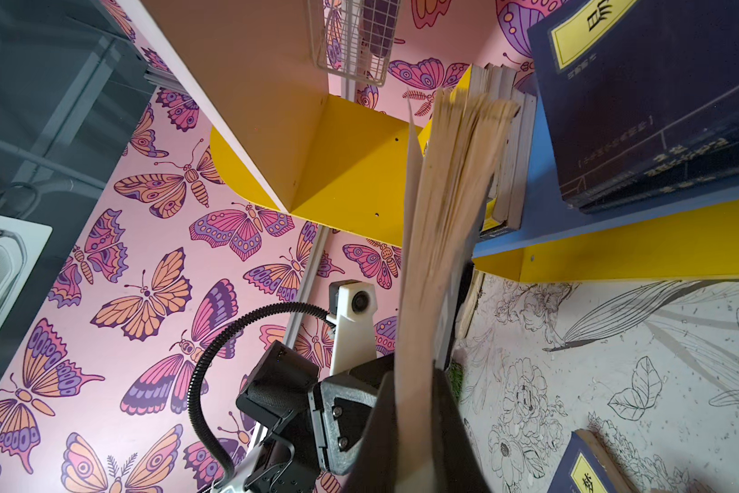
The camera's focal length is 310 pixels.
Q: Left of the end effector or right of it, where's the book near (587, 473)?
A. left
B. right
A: B.
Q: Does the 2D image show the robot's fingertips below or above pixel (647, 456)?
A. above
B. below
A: A.
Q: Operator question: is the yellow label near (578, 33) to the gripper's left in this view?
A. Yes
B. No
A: B.
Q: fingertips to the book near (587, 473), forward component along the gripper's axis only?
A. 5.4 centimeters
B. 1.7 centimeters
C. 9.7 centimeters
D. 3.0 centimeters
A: C.
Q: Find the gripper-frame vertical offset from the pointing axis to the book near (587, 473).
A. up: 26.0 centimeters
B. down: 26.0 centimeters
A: B.
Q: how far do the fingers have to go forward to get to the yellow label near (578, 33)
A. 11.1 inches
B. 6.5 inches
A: B.
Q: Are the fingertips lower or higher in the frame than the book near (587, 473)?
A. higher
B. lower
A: A.
